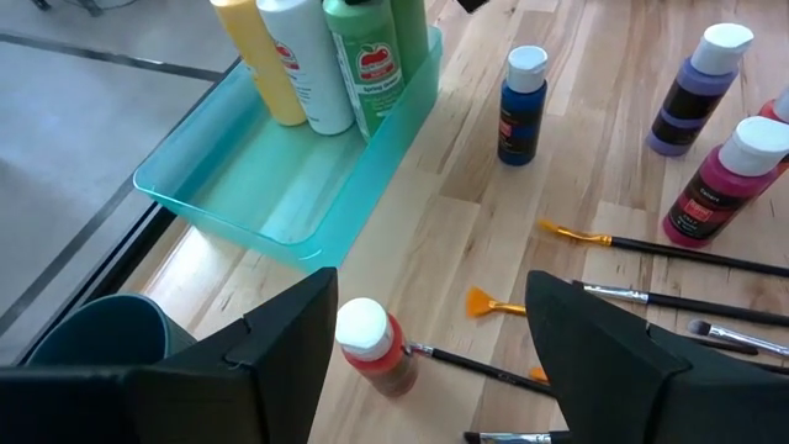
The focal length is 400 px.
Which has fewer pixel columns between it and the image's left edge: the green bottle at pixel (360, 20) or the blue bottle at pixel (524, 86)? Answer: The green bottle
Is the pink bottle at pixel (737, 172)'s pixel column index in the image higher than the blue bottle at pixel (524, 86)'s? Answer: Yes
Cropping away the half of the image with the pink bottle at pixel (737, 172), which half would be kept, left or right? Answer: Left
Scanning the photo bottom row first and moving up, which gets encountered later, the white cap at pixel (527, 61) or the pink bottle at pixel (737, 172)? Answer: The white cap
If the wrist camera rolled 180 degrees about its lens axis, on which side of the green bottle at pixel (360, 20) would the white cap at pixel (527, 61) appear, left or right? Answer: Left
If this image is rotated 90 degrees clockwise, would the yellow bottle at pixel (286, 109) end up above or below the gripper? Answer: Above
